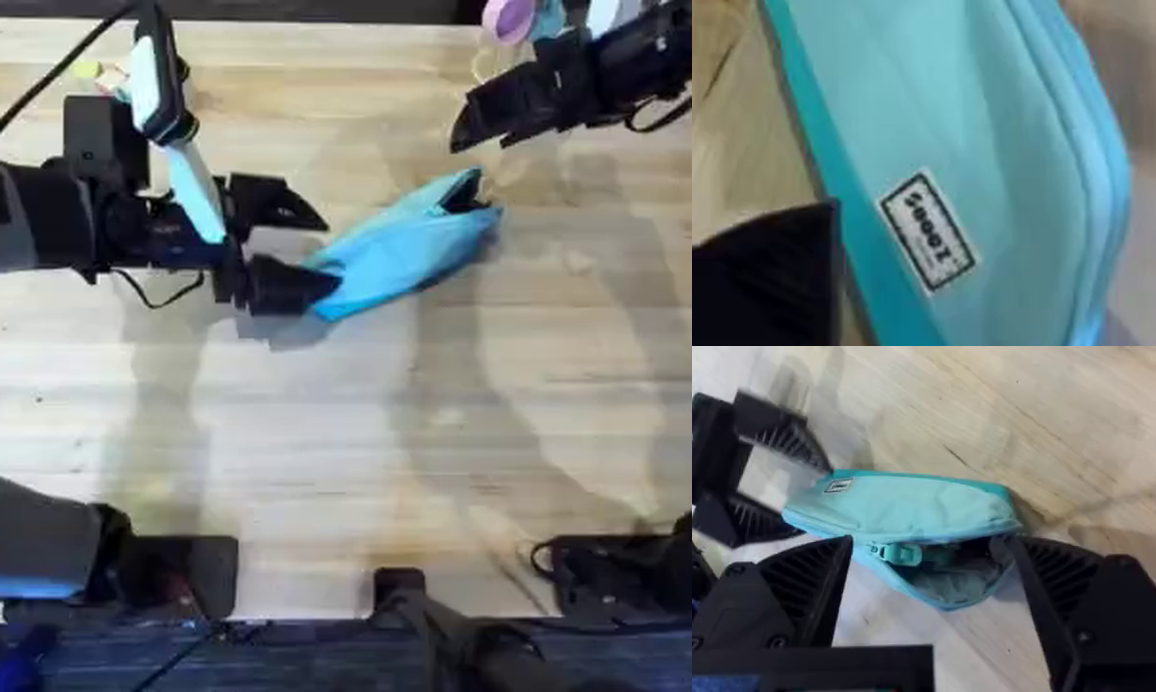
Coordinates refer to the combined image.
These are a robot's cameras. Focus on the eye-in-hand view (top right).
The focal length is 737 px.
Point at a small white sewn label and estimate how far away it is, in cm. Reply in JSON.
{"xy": [928, 233], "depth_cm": 21.7}
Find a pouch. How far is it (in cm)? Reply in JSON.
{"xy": [958, 134], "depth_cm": 21.6}
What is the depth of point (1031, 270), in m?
0.20
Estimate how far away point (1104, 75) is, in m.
0.33
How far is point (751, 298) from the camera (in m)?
0.15
